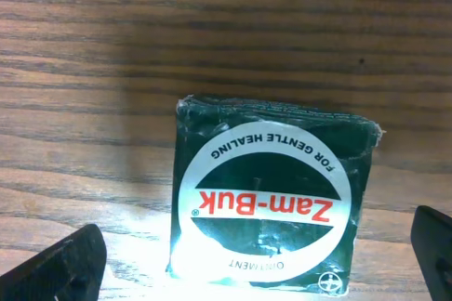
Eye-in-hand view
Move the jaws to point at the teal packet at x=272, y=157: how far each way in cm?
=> 0.8 centimetres to the right, then 2.5 centimetres up
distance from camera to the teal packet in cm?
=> 9.4 centimetres
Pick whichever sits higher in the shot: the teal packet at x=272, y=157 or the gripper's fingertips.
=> the teal packet at x=272, y=157
